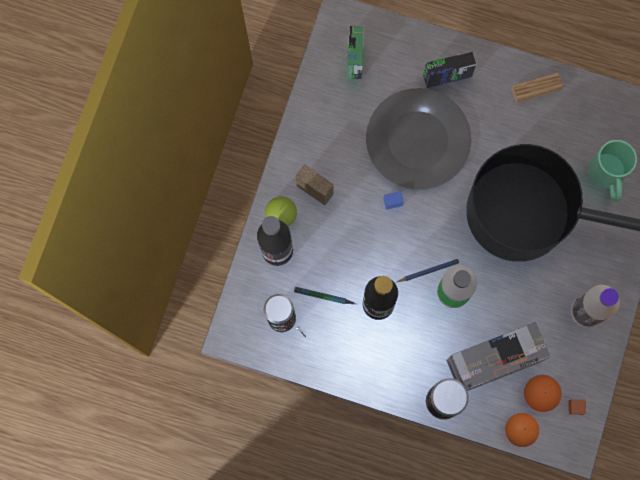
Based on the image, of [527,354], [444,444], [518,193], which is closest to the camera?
[527,354]

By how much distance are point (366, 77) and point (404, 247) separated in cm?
34.4

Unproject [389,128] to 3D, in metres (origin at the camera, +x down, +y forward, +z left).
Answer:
(-0.215, 2.224, -0.134)

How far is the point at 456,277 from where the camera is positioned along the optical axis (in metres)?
2.019

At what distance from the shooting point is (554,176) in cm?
218.7

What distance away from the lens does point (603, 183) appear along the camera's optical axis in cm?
217.3

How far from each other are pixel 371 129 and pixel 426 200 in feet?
0.566

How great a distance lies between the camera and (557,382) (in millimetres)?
2085

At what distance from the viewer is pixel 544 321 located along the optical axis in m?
2.152

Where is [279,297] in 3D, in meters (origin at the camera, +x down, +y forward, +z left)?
(0.101, 2.032, 0.071)

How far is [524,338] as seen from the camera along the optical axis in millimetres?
2043

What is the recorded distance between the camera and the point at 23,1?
2941mm

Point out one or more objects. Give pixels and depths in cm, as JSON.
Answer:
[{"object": "can", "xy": [280, 313], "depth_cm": 202.6}]

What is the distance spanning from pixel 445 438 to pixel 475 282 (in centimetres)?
76.2

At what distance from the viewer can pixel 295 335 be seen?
7.062ft

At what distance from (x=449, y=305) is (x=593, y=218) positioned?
0.999 feet

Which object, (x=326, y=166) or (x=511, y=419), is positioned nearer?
(x=511, y=419)

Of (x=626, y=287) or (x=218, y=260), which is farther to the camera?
(x=218, y=260)
